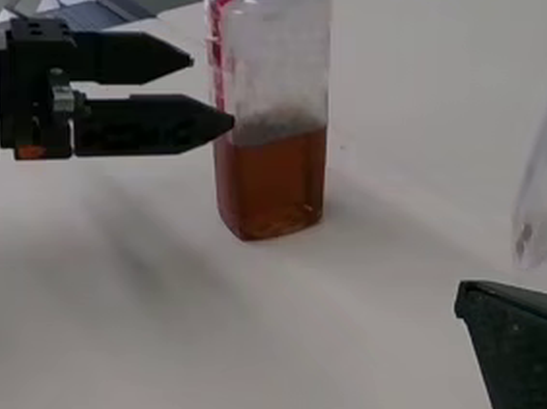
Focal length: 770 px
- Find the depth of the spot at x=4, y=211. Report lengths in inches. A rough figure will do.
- It's about 18 inches away.
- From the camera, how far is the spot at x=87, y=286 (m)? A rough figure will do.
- About 0.40 metres from the camera.
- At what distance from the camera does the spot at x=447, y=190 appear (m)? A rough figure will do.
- Maybe 0.47 metres.
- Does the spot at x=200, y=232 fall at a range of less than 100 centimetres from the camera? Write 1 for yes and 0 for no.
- 1
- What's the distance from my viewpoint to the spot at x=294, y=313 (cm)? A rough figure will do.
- Estimated at 38 centimetres.
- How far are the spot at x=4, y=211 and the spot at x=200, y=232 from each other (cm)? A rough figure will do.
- Best guess: 13 centimetres.
